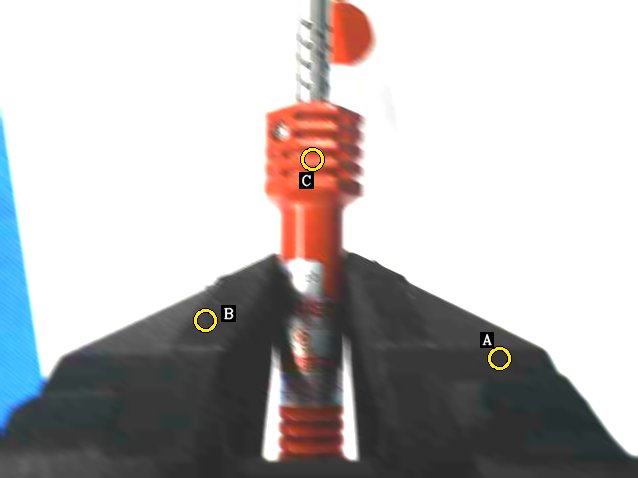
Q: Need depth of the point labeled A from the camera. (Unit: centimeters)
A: 8
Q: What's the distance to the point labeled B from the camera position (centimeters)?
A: 10
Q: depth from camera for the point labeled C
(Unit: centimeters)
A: 15
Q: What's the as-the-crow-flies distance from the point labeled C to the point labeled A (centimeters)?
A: 8
